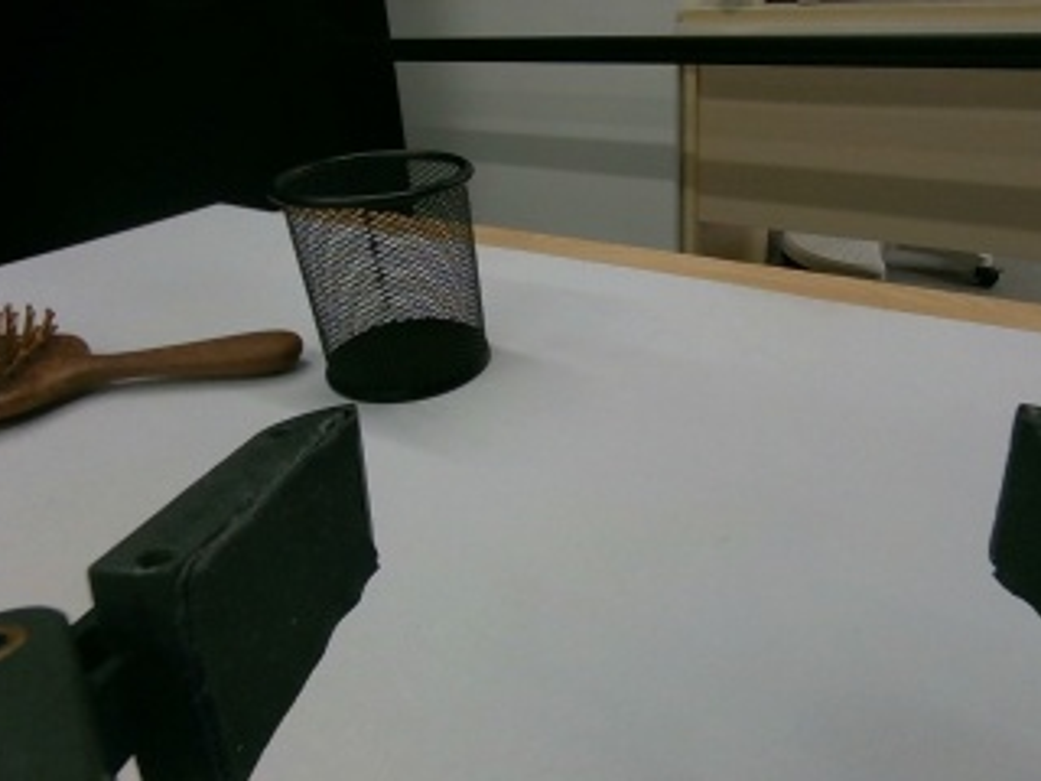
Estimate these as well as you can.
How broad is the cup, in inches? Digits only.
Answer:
3.0
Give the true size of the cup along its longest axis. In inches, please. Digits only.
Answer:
4.9
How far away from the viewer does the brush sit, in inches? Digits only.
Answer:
13.5
